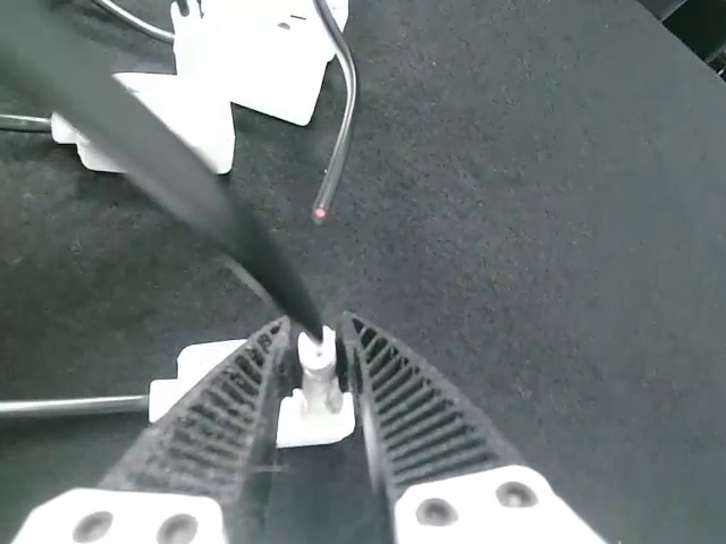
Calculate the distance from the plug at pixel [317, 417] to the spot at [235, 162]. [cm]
10 cm.
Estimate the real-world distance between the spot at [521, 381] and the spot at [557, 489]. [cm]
4 cm.
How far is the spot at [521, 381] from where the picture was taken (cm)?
19 cm.
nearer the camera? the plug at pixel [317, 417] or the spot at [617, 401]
The plug at pixel [317, 417].
